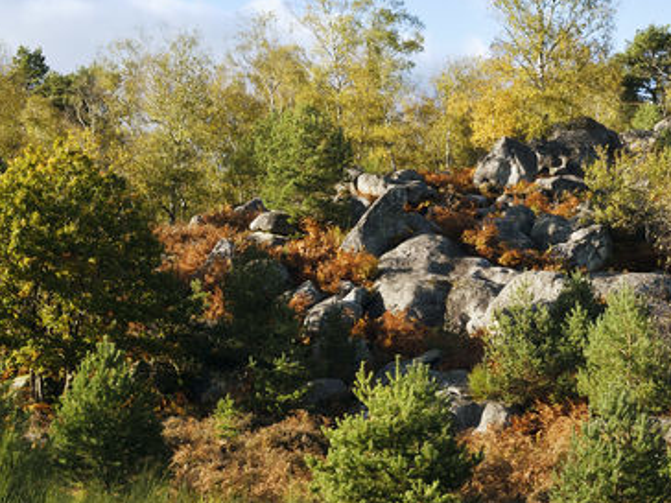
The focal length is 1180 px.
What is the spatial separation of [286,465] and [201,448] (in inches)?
91.0

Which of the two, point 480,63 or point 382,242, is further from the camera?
point 480,63

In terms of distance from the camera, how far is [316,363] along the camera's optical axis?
98.2ft

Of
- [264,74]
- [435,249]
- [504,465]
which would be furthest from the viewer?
[264,74]

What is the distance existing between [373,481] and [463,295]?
54.5ft

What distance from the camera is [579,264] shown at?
36637 millimetres

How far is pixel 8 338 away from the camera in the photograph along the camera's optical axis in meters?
29.8

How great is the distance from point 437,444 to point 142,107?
135 feet

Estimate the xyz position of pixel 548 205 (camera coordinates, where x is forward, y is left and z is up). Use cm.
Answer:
(4386, -793, 173)

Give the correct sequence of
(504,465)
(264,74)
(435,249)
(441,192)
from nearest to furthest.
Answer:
(504,465) < (435,249) < (441,192) < (264,74)

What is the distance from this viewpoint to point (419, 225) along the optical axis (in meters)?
40.2

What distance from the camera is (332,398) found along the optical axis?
2911 centimetres

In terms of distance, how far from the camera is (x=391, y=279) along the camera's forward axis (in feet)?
119

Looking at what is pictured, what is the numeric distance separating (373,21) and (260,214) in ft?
63.6

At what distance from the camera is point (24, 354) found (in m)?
29.6

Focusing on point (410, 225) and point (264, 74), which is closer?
point (410, 225)

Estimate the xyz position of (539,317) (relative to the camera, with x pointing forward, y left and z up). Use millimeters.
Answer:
(29542, -5144, -1657)

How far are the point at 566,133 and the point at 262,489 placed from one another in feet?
101

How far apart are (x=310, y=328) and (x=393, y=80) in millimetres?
29232

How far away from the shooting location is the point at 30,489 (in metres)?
8.86

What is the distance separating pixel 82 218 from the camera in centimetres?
3066

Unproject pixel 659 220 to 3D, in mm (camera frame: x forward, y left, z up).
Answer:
(37097, -10289, 1032)

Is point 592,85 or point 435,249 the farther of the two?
point 592,85
